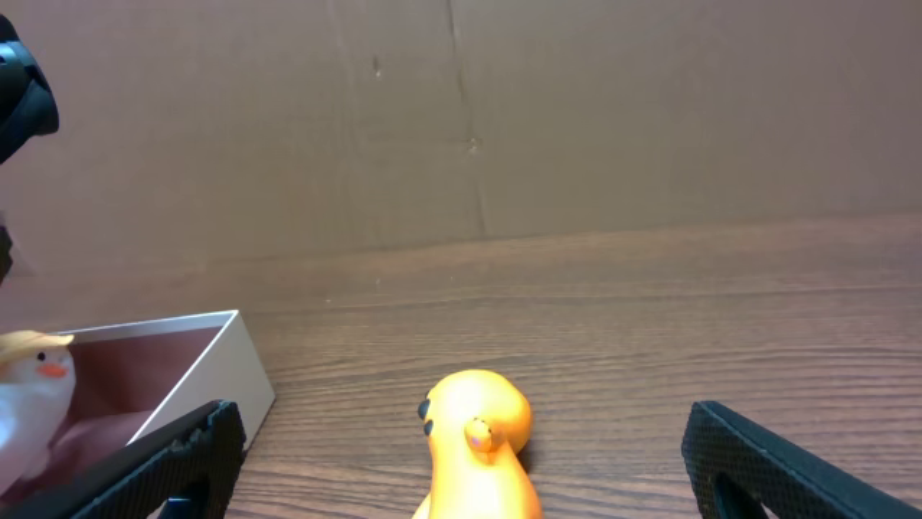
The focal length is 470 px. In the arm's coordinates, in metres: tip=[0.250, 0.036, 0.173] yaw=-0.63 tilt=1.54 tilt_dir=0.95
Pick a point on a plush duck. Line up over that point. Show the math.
Plush duck: pixel (36, 411)
Spot straight below the gripper: below the image
Gap right in the image: about -0.292 m
Gap up in the image: about 0.152 m
Image right, in the arm's axes = (cos(yaw), sin(yaw)) = (cos(-0.63), sin(-0.63)) = (0.808, -0.589)
Image up, in the arm's axes = (-sin(yaw), cos(yaw)) = (0.589, 0.808)
Move = gap right * image right + gap up * image up = -0.292 * (0.808, -0.589) + 0.152 * (0.589, 0.808) = (-0.146, 0.295) m
New position = tip + move = (0.250, 0.036) + (-0.146, 0.295) = (0.104, 0.331) m
Distance to move = sqrt((-0.146)^2 + 0.295^2) = 0.329 m
Lined up before moving (within 0.02 m)? 0.329 >= 0.02, so no
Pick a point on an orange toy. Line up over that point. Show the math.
Orange toy: pixel (476, 410)
Spot straight below the gripper: below the image
Gap right in the image: about -0.010 m
Gap up in the image: about 0.139 m
Image right, in the arm's axes = (cos(yaw), sin(yaw)) = (cos(-0.63), sin(-0.63)) = (0.808, -0.589)
Image up, in the arm's axes = (-sin(yaw), cos(yaw)) = (0.589, 0.808)
Move = gap right * image right + gap up * image up = -0.010 * (0.808, -0.589) + 0.139 * (0.589, 0.808) = (0.074, 0.118) m
New position = tip + move = (0.250, 0.036) + (0.074, 0.118) = (0.324, 0.154) m
Distance to move = sqrt(0.074^2 + 0.118^2) = 0.139 m
Lined up before moving (within 0.02 m)? 0.139 >= 0.02, so no
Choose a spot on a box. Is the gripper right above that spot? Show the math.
Box: pixel (159, 366)
Spot straight below the gripper: below the image
Gap right in the image: about -0.289 m
Gap up in the image: about 0.249 m
Image right, in the arm's axes = (cos(yaw), sin(yaw)) = (cos(-0.63), sin(-0.63)) = (0.808, -0.589)
Image up, in the arm's axes = (-sin(yaw), cos(yaw)) = (0.589, 0.808)
Move = gap right * image right + gap up * image up = -0.289 * (0.808, -0.589) + 0.249 * (0.589, 0.808) = (-0.087, 0.371) m
New position = tip + move = (0.250, 0.036) + (-0.087, 0.371) = (0.163, 0.407) m
Distance to move = sqrt((-0.087)^2 + 0.371^2) = 0.381 m
Lined up (within 0.02 m)? 0.381 >= 0.02, so no
